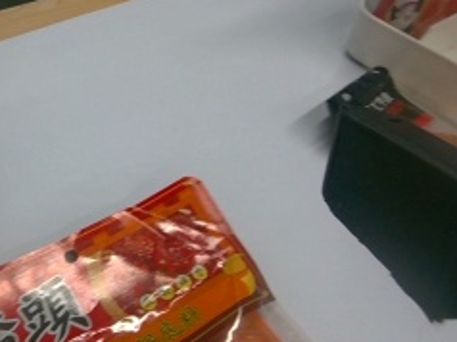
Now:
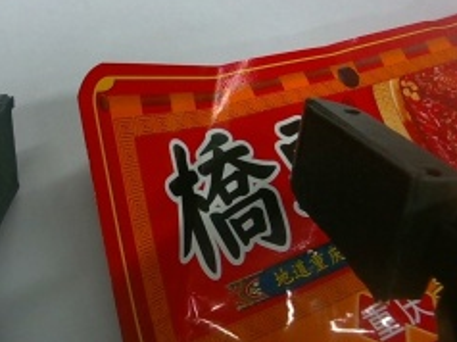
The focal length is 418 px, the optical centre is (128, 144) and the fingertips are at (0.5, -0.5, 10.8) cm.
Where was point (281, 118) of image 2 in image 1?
[24, 292]
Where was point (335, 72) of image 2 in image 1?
[62, 255]
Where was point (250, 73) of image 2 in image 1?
[9, 270]
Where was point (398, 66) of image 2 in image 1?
[103, 242]
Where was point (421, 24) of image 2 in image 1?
[121, 211]
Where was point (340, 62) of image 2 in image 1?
[66, 249]
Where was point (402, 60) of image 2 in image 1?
[106, 237]
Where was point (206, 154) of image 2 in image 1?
out of view
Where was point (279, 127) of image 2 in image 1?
[21, 298]
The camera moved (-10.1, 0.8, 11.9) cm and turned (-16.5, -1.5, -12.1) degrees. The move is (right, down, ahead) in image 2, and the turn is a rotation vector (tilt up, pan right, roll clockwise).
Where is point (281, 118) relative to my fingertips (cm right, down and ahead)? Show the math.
In image 1: (24, 292)
Lens distortion: small
Without the rotation = (24, 292) rotated by (16.5, 1.5, 12.1) degrees = (26, 144)
Disparity in x = 26 - 281 = -255 px
Pixels from centre = 26 - 128 = -102 px
Depth = (focal length * move right - pixels from centre * move ahead) / disparity = (418 * (-10.1) - (-102) * 11.9) / (-255) = (-4221.8 - (-1213.8)) / (-255) = -3008 / (-255) = 11.8 cm
Right of the camera = (x - centre x) * depth / focal length = (281 - 128) * 11.8 / 418 = 4.3 cm
Down from the camera = (y - centre y) * depth / focal length = (118 - 144) * 11.8 / 418 = -0.7 cm
From the fingertips = (right, down, depth) - fingertips = (4.3, -0.7, 11.8) - (0.5, -0.5, 10.8) = (3.8, -0.2, 1.0) cm
Between the fingers? maybe
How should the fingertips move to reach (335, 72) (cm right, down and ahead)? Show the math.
In image 1: (62, 255)
Lens distortion: small
Without the rotation = (62, 255) rotated by (16.5, 1.5, 12.1) degrees = (66, 118)
Disparity in x = 66 - 335 = -269 px
Pixels from centre = 66 - 128 = -62 px
Depth = (focal length * move right - pixels from centre * move ahead) / disparity = (418 * (-10.1) - (-62) * 11.9) / (-269) = (-4221.8 - (-737.8)) / (-269) = -3484 / (-269) = 13.0 cm
Right of the camera = (x - centre x) * depth / focal length = (335 - 128) * 13.0 / 418 = 6.4 cm
Down from the camera = (y - centre y) * depth / focal length = (72 - 144) * 13.0 / 418 = -2.2 cm
From the fingertips = (right, down, depth) - fingertips = (6.4, -2.2, 13.0) - (0.5, -0.5, 10.8) = (5.9, -1.7, 2.2) cm
Between the fingers? no
